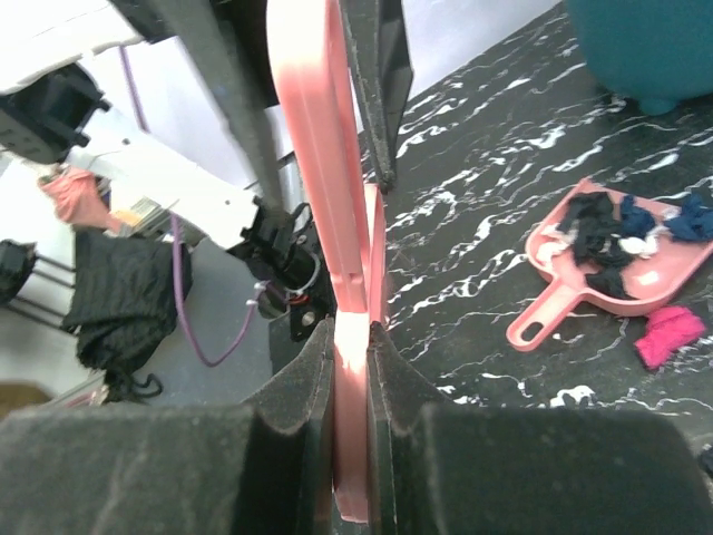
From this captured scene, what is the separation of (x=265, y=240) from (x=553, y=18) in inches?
20.61

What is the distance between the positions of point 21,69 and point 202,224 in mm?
219

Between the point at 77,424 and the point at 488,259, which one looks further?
the point at 488,259

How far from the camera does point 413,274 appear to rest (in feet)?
1.787

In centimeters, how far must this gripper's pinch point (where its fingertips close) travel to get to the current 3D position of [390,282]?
41.3

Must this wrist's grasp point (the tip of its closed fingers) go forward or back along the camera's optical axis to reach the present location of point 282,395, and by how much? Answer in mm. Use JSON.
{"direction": "back", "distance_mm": 66}

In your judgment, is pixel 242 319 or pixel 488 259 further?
pixel 242 319

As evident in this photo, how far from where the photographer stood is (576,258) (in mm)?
420

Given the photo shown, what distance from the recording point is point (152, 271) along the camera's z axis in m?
0.745

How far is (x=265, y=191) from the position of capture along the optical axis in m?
0.155

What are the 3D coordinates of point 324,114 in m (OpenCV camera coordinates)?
(-0.005, -0.025, 0.070)

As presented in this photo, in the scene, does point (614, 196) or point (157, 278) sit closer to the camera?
point (614, 196)

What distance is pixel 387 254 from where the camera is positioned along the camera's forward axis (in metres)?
0.585

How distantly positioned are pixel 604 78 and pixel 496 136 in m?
0.140

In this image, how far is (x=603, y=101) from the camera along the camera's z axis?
511 mm

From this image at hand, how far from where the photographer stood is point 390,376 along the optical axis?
0.309 feet

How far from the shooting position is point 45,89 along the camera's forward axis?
1.296 feet

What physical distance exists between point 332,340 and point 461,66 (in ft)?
2.271

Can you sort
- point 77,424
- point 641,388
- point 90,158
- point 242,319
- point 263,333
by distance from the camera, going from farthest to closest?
point 242,319 → point 263,333 → point 90,158 → point 641,388 → point 77,424

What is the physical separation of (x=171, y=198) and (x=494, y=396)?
398 mm

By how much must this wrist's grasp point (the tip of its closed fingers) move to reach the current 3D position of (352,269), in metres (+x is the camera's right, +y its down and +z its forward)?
(0.000, -0.020, -0.043)

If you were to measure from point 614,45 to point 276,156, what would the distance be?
0.417 meters

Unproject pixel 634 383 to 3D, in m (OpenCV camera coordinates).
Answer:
(0.231, 0.093, 0.359)

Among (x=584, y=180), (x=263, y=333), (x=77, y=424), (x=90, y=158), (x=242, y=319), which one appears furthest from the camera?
(x=242, y=319)

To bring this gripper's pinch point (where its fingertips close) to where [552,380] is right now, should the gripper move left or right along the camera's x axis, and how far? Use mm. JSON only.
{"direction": "right", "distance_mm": 179}

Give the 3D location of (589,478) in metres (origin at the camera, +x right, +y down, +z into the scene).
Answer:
(0.017, 0.015, 0.032)

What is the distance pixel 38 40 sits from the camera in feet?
1.028
